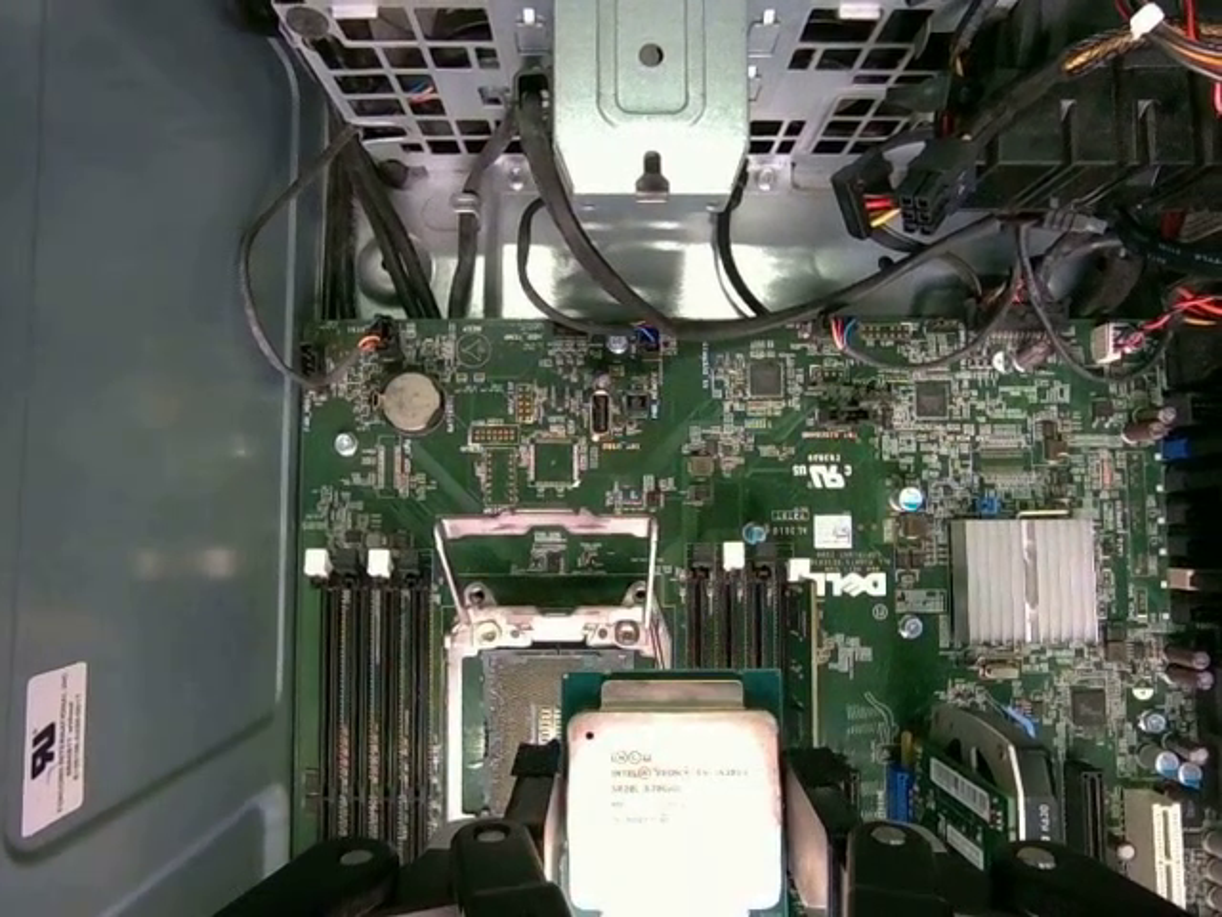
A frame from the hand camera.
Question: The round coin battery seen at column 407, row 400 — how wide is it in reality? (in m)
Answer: ~0.023 m

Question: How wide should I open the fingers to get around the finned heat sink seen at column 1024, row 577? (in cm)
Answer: ~4.8 cm

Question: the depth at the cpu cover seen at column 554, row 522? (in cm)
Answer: ~25.9 cm

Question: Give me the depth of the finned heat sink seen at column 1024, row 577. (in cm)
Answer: ~24.8 cm

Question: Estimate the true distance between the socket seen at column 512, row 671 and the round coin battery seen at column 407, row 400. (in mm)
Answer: ~99 mm

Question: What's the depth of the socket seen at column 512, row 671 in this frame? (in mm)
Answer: ~255 mm

